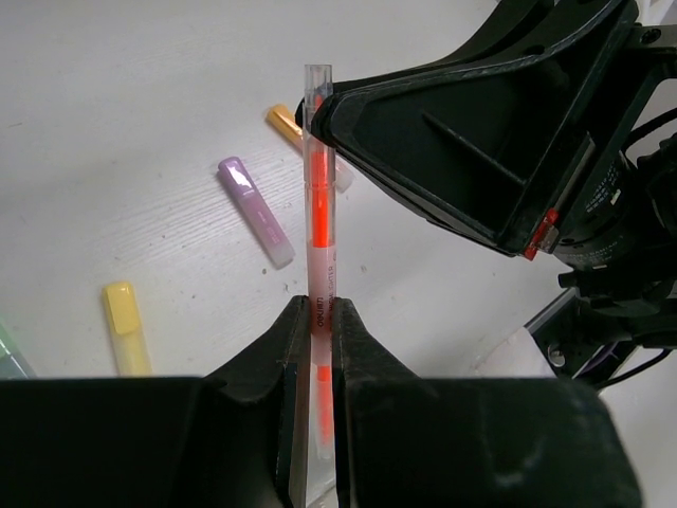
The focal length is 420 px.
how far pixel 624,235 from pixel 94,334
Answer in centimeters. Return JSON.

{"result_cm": 38.0}

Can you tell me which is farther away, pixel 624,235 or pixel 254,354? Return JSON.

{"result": "pixel 624,235"}

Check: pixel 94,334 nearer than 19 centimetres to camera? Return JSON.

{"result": false}

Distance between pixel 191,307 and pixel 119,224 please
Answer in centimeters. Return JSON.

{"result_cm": 9.9}

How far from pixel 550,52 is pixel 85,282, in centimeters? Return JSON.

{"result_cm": 36.7}

